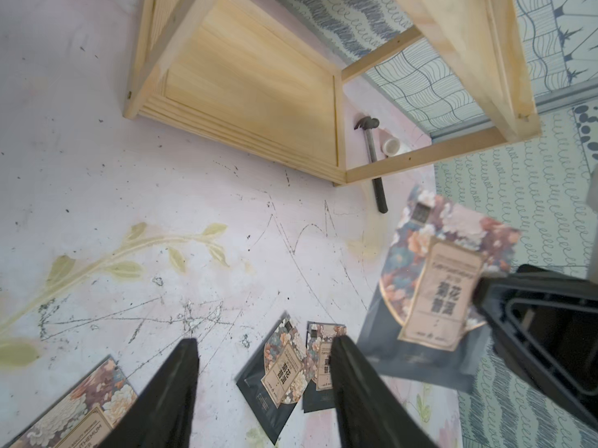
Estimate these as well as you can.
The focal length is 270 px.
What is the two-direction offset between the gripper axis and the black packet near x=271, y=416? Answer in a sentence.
It's 7 millimetres right and 231 millimetres down.

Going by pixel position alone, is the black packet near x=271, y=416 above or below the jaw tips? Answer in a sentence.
In the photo, the black packet near x=271, y=416 is below the jaw tips.

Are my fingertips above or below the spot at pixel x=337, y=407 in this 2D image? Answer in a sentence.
In the 2D image, the fingertips are above the spot at pixel x=337, y=407.

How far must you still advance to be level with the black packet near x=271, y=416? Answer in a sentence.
It's 96 millimetres.

